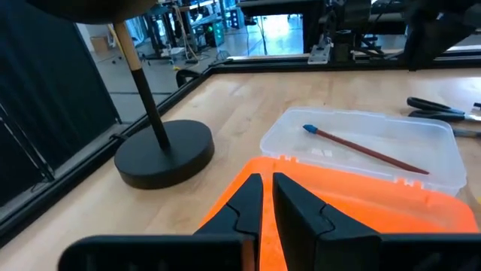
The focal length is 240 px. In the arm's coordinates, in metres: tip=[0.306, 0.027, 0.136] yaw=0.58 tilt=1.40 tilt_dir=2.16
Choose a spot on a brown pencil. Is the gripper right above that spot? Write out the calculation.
Brown pencil: at (364, 149)
Going straight down, the gripper lands: below the picture
Offset right in the picture ≈ 0.147 m
Offset up in the picture ≈ 0.199 m
Picture right, in the arm's axes = (cos(yaw), sin(yaw)) = (cos(0.58), sin(0.58)) = (0.836, 0.548)
Picture up, in the arm's axes = (-sin(yaw), cos(yaw)) = (-0.548, 0.836)
Move = offset right * picture right + offset up * picture up = 0.147 * (0.836, 0.548) + 0.199 * (-0.548, 0.836) = (0.014, 0.247) m
Target = tip + move = (0.306, 0.027) + (0.014, 0.247) = (0.320, 0.274) m
Length of the move = sqrt(0.014^2 + 0.247^2) = 0.247 m
Lined up (within 0.02 m)? 0.247 >= 0.02, so no
